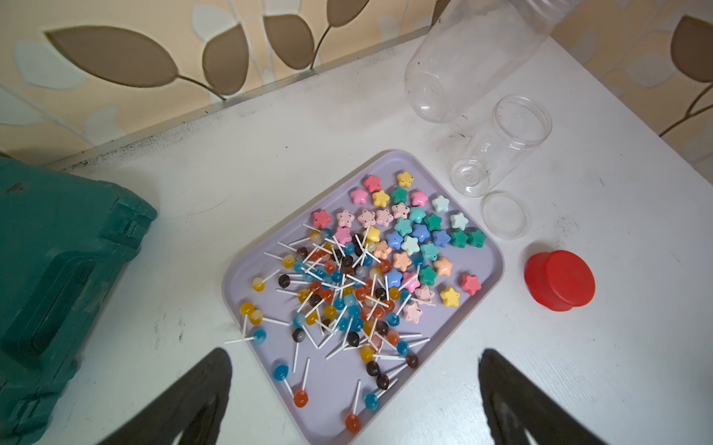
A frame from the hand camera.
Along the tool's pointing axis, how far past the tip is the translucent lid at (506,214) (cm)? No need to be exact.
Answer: roughly 26 cm
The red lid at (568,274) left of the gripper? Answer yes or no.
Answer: no
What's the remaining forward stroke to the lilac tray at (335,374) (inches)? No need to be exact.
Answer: roughly 4 in
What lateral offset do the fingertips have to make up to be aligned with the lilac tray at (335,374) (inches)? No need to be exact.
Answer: left: 1 in
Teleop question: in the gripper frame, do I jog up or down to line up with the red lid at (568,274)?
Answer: down
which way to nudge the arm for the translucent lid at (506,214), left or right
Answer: right
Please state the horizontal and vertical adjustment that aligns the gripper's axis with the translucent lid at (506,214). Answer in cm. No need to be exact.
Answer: right: 22 cm; down: 7 cm
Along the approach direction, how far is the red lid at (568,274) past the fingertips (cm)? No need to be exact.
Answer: roughly 18 cm
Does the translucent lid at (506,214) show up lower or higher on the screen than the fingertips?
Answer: higher
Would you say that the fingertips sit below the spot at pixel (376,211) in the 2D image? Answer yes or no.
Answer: yes
